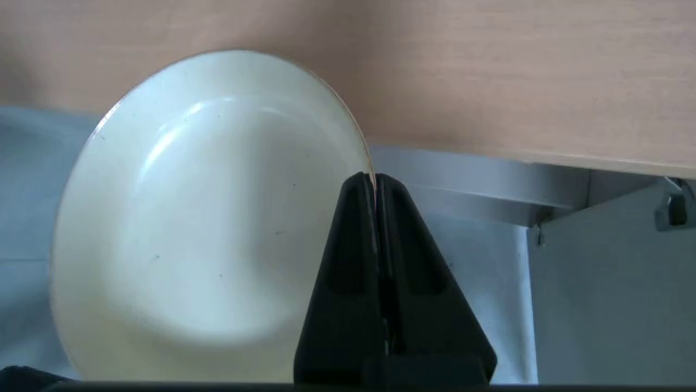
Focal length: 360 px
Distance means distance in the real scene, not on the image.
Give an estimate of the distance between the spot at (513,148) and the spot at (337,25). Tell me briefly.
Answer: roughly 11.7 cm
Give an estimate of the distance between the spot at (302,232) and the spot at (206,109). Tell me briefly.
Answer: roughly 7.9 cm
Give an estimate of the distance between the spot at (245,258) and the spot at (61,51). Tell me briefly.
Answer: roughly 22.0 cm
